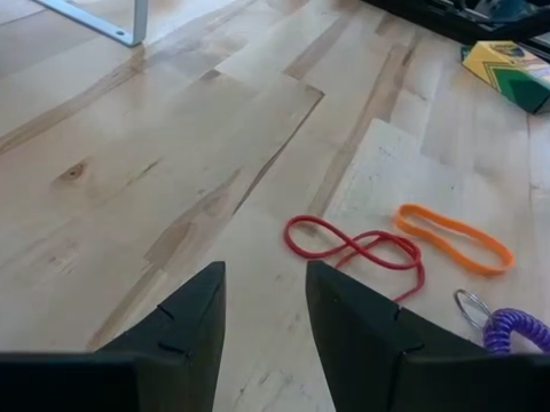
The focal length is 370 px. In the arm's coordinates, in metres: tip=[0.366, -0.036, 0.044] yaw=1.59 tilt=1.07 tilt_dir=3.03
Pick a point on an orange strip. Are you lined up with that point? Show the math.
Orange strip: at (408, 210)
Spot straight below the gripper: (224, 349)
Error right in the image ≈ 0.118 m
Error up in the image ≈ 0.099 m
Image right, in the arm's axes = (cos(yaw), sin(yaw)) = (cos(1.59), sin(1.59)) = (-0.019, 1.000)
Image up, in the arm's axes = (-sin(yaw), cos(yaw)) = (-1.000, -0.019)
Move = error right * image right + error up * image up = 0.118 * (-0.019, 1.000) + 0.099 * (-1.000, -0.019) = (-0.101, 0.116) m
New position = tip + move = (0.366, -0.036) + (-0.101, 0.116) = (0.265, 0.080) m
Distance to move = sqrt((-0.101)^2 + 0.116^2) = 0.154 m
Lined up (within 0.02 m)? 0.154 >= 0.02, so no
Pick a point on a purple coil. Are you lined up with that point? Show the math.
Purple coil: at (510, 321)
Spot straight below the gripper: (224, 349)
Error right in the image ≈ 0.142 m
Error up in the image ≈ 0.021 m
Image right, in the arm's axes = (cos(yaw), sin(yaw)) = (cos(1.59), sin(1.59)) = (-0.019, 1.000)
Image up, in the arm's axes = (-sin(yaw), cos(yaw)) = (-1.000, -0.019)
Move = error right * image right + error up * image up = 0.142 * (-0.019, 1.000) + 0.021 * (-1.000, -0.019) = (-0.024, 0.142) m
New position = tip + move = (0.366, -0.036) + (-0.024, 0.142) = (0.342, 0.106) m
Distance to move = sqrt((-0.024)^2 + 0.142^2) = 0.144 m
Lined up (within 0.02 m)? 0.144 >= 0.02, so no
